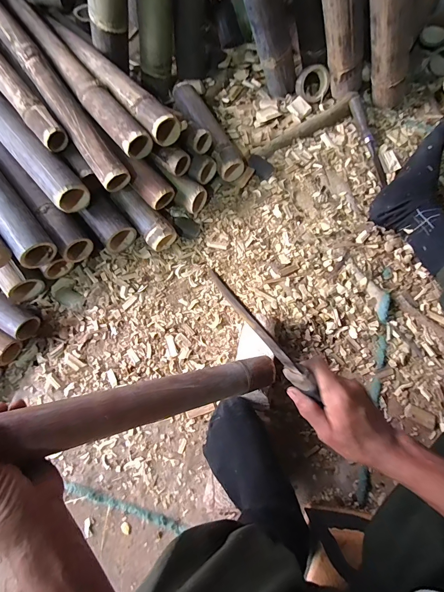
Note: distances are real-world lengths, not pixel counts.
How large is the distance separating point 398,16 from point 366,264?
0.437m

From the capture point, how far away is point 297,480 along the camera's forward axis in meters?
0.546

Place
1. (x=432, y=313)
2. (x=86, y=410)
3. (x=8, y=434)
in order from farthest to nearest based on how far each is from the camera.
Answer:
(x=432, y=313), (x=86, y=410), (x=8, y=434)

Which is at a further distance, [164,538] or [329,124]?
[329,124]

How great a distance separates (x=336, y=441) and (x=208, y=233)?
459 millimetres

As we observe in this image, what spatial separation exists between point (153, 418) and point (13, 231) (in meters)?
0.389

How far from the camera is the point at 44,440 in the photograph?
31.4 cm

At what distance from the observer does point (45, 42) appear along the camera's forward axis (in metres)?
0.625

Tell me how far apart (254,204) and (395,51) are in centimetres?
39.0

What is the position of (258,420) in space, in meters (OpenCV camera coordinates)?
(0.059, 0.201, 0.502)

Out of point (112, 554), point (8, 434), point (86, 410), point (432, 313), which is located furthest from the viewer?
point (432, 313)

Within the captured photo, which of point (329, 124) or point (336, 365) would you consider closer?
point (336, 365)

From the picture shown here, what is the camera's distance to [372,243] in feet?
2.136

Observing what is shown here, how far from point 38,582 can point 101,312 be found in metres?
0.427

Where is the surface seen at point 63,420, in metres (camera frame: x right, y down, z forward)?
(-0.166, 0.131, 0.326)

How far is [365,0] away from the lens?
1.839 ft

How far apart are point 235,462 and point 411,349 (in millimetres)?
392

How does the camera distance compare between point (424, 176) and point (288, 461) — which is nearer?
point (288, 461)

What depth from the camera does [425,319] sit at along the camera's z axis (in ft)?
1.978

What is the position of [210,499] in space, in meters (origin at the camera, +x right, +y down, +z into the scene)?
(-0.018, 0.323, 0.495)

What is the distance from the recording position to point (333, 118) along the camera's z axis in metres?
0.704

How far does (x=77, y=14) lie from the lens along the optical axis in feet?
2.671

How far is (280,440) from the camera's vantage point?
0.565 m
